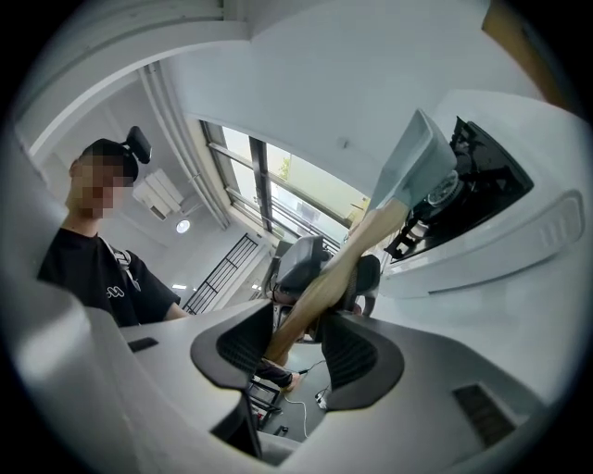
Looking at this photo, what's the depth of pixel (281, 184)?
2.5 metres
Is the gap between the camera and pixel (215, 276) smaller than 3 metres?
no
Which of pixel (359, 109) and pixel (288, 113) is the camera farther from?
pixel (288, 113)
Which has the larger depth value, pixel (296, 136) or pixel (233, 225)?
pixel (233, 225)
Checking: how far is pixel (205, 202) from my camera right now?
4.4 metres
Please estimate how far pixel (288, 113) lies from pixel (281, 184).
1.4 metres
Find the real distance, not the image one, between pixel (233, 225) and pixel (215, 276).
2.4 metres
